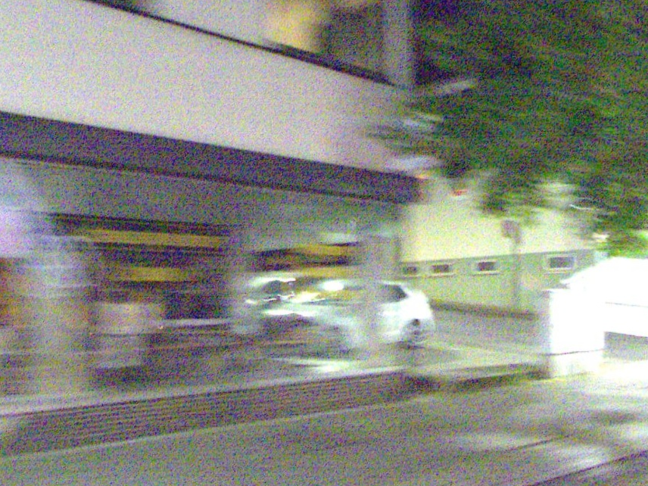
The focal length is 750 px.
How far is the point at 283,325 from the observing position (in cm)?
1042

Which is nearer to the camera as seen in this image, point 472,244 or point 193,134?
point 193,134

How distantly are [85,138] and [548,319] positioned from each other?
348 inches

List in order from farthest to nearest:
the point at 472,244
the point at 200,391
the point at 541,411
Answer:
the point at 472,244
the point at 541,411
the point at 200,391

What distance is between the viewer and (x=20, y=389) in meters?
6.88

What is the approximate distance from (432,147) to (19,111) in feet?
17.8

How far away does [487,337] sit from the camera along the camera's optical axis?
716 inches

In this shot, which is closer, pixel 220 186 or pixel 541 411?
pixel 220 186

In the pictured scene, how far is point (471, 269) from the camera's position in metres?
29.7

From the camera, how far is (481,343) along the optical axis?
16930 millimetres

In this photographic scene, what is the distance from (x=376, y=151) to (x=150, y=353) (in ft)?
13.6

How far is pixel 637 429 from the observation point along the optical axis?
8647 mm

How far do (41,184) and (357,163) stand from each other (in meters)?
4.38

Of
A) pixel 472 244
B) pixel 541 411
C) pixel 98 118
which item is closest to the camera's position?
pixel 98 118

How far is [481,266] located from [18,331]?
18.9 metres

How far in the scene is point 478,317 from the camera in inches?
892

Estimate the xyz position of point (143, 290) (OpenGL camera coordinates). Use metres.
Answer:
(-3.26, -0.81, -13.28)

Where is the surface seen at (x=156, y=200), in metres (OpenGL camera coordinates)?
(-1.81, 0.43, -8.00)

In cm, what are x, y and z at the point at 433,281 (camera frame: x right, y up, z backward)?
(435, -151, -3084)

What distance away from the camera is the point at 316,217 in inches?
381

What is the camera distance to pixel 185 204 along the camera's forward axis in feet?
27.0

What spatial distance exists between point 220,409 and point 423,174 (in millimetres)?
4518
